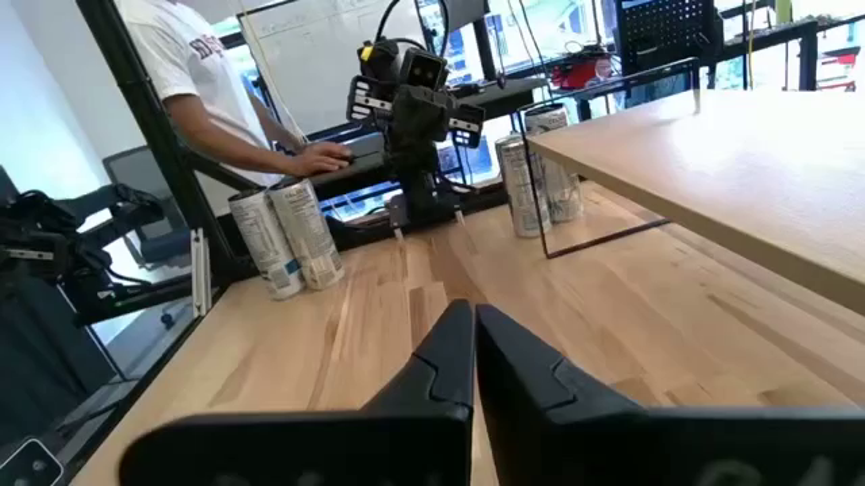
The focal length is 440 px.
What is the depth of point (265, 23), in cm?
316.0
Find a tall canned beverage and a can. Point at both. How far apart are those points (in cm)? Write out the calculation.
Tall canned beverage: at (508, 146), depth: about 56.3 cm
Can: at (277, 265), depth: about 61.7 cm
Difference in the image plane: about 35.3 cm
Depth difference = 61.7 - 56.3 = 5.4 cm
Distance = sqrt(difference in the image plane^2 + depth difference^2) = sqrt(35.3^2 + 5.4^2) = 35.7 cm
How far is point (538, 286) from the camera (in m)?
0.48
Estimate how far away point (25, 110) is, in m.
2.58
